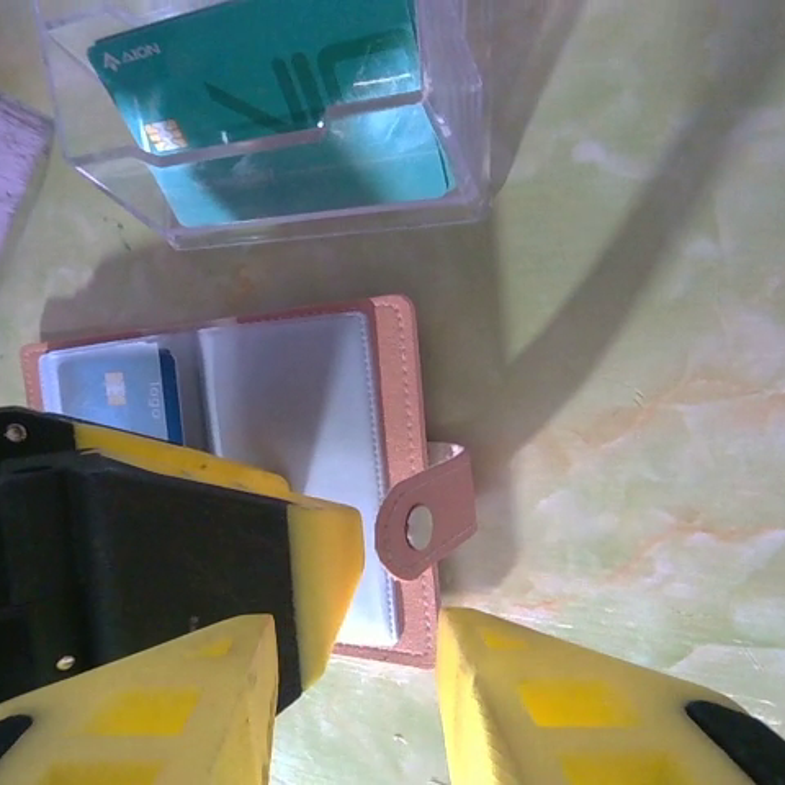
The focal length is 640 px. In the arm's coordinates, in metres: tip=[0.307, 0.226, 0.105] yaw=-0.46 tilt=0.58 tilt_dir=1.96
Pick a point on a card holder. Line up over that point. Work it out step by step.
Card holder: at (305, 393)
Going straight down, the gripper lands at: (502, 503)
Offset right in the image ≈ -0.054 m
Offset up in the image ≈ 0.032 m
Image right, in the arm's axes = (cos(yaw), sin(yaw)) = (cos(-0.46), sin(-0.46)) = (0.896, -0.444)
Image up, in the arm's axes = (-sin(yaw), cos(yaw)) = (0.444, 0.896)
Move = offset right × image right + offset up × image up = -0.054 × (0.896, -0.444) + 0.032 × (0.444, 0.896) = (-0.034, 0.053) m
Target = tip + move = (0.307, 0.226) + (-0.034, 0.053) = (0.273, 0.279) m
Length of the move = √((-0.034)² + 0.053²) = 0.063 m
Lined up already (within 0.02 m)? 0.063 ≥ 0.02, so no
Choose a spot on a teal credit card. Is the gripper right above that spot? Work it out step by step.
Teal credit card: at (239, 69)
Going straight down, the gripper lands at: (502, 503)
Offset right in the image ≈ -0.052 m
Offset up in the image ≈ 0.112 m
Image right, in the arm's axes = (cos(yaw), sin(yaw)) = (cos(-0.46), sin(-0.46)) = (0.896, -0.444)
Image up, in the arm's axes = (-sin(yaw), cos(yaw)) = (0.444, 0.896)
Move = offset right × image right + offset up × image up = -0.052 × (0.896, -0.444) + 0.112 × (0.444, 0.896) = (0.003, 0.123) m
Target = tip + move = (0.307, 0.226) + (0.003, 0.123) = (0.310, 0.349) m
Length of the move = √(0.003² + 0.123²) = 0.123 m
Lined up (within 0.02 m)? 0.123 ≥ 0.02, so no
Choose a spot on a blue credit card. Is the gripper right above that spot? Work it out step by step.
Blue credit card: at (120, 388)
Going straight down, the gripper lands at: (502, 503)
Offset right in the image ≈ -0.122 m
Offset up in the image ≈ 0.033 m
Image right, in the arm's axes = (cos(yaw), sin(yaw)) = (cos(-0.46), sin(-0.46)) = (0.896, -0.444)
Image up, in the arm's axes = (-sin(yaw), cos(yaw)) = (0.444, 0.896)
Move = offset right × image right + offset up × image up = -0.122 × (0.896, -0.444) + 0.033 × (0.444, 0.896) = (-0.095, 0.084) m
Target = tip + move = (0.307, 0.226) + (-0.095, 0.084) = (0.212, 0.310) m
Length of the move = √((-0.095)² + 0.084²) = 0.127 m
Lined up (within 0.02 m)? 0.127 ≥ 0.02, so no
